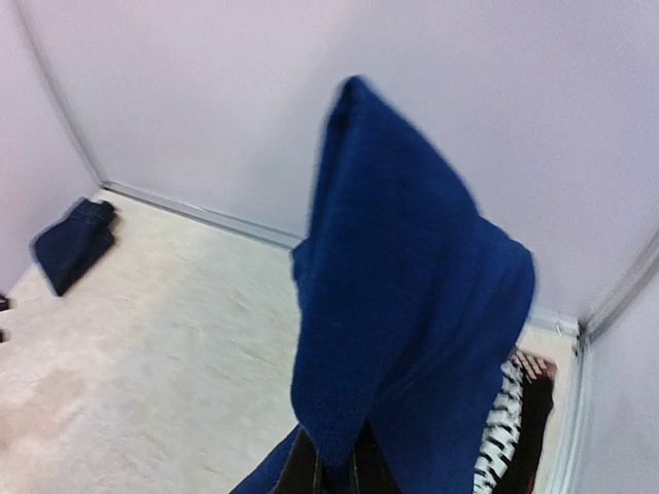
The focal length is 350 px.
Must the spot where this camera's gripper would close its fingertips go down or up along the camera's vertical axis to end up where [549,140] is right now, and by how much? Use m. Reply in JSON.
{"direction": "up", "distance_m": 0.160}

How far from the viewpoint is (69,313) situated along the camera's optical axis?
0.556 m

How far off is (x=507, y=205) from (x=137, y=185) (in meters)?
0.815

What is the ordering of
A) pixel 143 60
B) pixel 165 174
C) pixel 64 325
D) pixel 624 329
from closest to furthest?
pixel 624 329 → pixel 143 60 → pixel 64 325 → pixel 165 174

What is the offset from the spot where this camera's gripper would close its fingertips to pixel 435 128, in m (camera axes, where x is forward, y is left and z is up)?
(0.265, -0.112, 0.181)

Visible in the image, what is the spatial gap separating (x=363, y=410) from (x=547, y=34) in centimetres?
32.7

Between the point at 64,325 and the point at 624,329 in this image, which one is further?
the point at 64,325

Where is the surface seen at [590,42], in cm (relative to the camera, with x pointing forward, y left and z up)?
(21.2, -22.6, 17.7)

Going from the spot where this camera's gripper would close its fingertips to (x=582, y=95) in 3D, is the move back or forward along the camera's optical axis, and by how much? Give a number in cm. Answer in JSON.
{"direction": "forward", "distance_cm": 15.7}

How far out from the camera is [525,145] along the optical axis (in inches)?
12.57

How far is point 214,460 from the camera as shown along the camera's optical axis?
0.380 m

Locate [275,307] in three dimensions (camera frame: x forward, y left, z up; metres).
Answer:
(0.532, 0.086, -0.095)

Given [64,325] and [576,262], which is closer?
[576,262]

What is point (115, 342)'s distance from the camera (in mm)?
508

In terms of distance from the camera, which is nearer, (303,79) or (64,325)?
(303,79)

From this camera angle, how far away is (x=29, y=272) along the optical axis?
648 millimetres

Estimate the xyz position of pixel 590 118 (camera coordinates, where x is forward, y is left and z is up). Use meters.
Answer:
(0.261, -0.251, 0.123)

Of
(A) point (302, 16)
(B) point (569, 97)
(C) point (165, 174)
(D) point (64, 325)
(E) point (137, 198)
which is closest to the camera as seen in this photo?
(B) point (569, 97)

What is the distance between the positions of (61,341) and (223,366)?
1.186 ft

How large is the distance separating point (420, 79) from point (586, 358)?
1.562 feet

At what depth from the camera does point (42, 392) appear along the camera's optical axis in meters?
0.443

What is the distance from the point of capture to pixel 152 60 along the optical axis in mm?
455

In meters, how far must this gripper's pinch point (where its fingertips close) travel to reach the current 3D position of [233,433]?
0.389

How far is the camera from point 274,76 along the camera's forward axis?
39.9cm

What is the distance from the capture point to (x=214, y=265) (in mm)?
601

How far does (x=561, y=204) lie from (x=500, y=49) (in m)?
0.191

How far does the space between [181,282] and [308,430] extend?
0.571 metres
